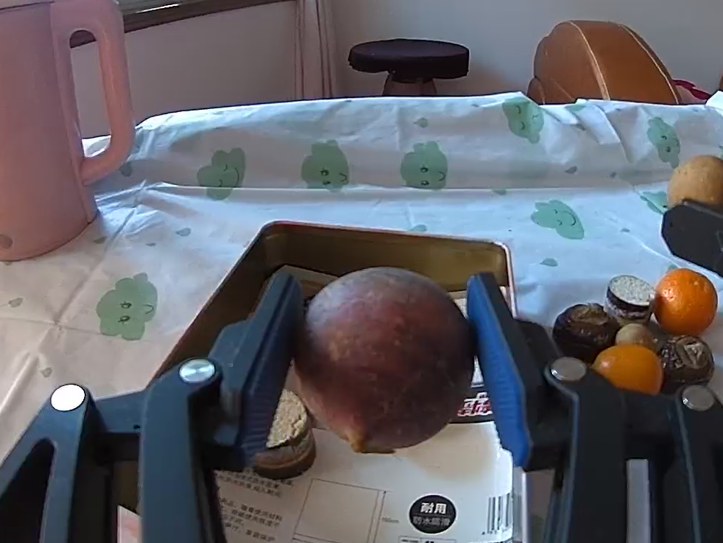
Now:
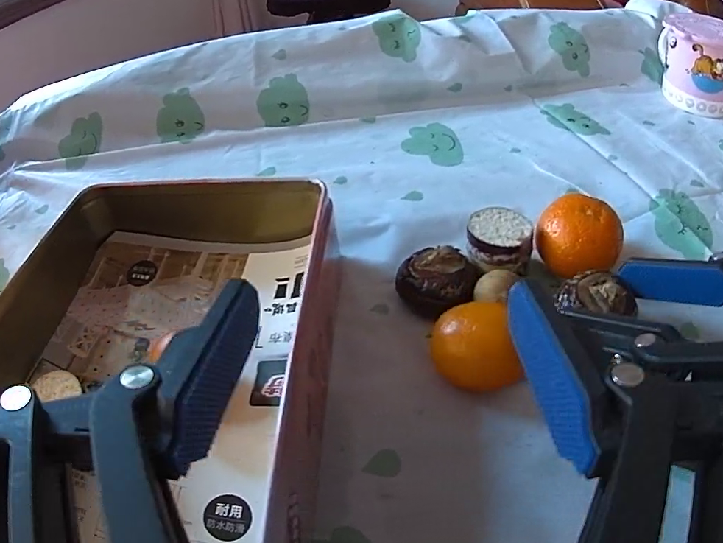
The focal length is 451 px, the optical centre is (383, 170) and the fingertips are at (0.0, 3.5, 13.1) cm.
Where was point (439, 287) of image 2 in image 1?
[591, 335]
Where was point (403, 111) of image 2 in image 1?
[527, 187]
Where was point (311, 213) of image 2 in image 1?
[485, 269]
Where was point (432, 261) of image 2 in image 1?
[585, 315]
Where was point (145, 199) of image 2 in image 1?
[319, 239]
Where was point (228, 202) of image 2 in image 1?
[394, 252]
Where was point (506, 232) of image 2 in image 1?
[638, 294]
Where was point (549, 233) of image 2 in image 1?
[666, 298]
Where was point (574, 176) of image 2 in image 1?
[673, 255]
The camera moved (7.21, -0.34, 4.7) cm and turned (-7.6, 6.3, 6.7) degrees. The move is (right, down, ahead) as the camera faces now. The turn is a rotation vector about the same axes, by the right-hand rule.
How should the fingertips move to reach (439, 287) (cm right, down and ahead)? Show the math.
In image 1: (591, 335)
Lens distortion: too large to triangulate
Estimated depth ~ 18.9 cm
Right of the camera ~ 2.4 cm
Down from the camera ~ 5.1 cm
Offset = (right, down, depth) - fingertips = (2.4, 5.1, 18.9) - (0.0, 3.5, 13.1) = (2.4, 1.6, 5.8) cm
Is that point where the fingertips would close? no
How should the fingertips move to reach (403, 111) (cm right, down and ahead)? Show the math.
In image 1: (527, 187)
Lens distortion: too large to triangulate
Estimated depth ~ 38.0 cm
Right of the camera = (x - centre x) * depth / focal length = (403 - 383) * 38.0 / 451 = 1.7 cm
Down from the camera = (y - centre y) * depth / focal length = (111 - 170) * 38.0 / 451 = -5.0 cm
Offset = (right, down, depth) - fingertips = (1.7, -5.0, 38.0) - (0.0, 3.5, 13.1) = (1.7, -8.5, 24.9) cm
Is that point where the fingertips would close? no
